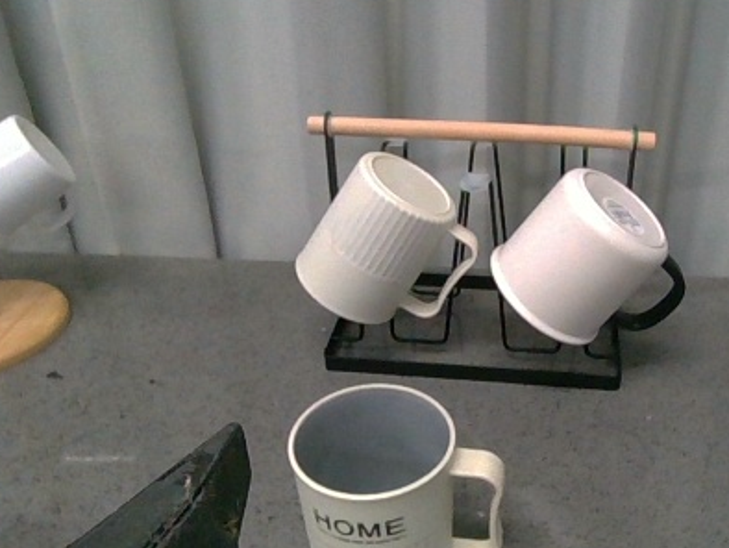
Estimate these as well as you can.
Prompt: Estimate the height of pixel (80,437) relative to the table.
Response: around 0.0 cm

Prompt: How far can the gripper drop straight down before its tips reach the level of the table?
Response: around 28.3 cm

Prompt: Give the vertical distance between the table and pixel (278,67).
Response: around 19.0 cm

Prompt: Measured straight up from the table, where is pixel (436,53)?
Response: around 20.1 cm

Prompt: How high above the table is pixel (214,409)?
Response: around 0.0 cm

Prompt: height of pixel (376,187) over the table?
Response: around 16.0 cm

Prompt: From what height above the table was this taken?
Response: around 35.4 cm

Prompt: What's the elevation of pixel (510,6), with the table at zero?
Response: around 23.8 cm

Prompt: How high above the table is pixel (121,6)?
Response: around 24.0 cm

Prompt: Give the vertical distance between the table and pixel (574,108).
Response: around 15.1 cm

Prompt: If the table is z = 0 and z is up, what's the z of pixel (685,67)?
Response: around 18.6 cm

